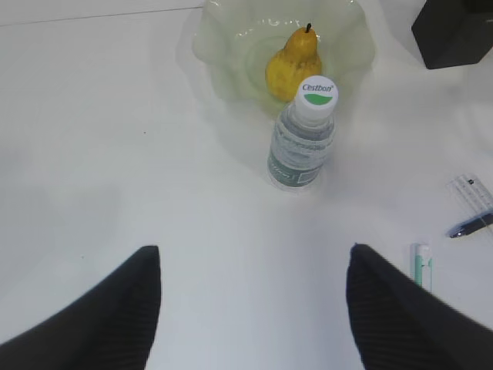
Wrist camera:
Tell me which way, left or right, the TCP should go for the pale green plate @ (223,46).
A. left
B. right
A.
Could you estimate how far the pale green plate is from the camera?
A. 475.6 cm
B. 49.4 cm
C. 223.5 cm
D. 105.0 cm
B.
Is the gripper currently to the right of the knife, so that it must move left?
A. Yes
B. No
B.
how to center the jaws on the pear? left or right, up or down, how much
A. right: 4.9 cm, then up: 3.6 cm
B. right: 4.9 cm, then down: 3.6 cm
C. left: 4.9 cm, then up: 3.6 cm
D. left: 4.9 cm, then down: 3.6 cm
A.
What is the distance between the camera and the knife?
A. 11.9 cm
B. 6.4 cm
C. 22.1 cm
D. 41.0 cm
D.
